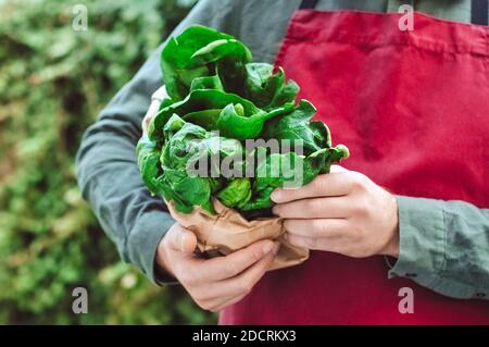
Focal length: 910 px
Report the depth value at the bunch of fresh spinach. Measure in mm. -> Estimated at 973 mm.
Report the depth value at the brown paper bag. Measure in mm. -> Estimated at 1030 mm.
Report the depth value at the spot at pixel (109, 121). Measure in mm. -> Estimated at 1309 mm.
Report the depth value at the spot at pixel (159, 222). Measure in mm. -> Estimated at 1197 mm.
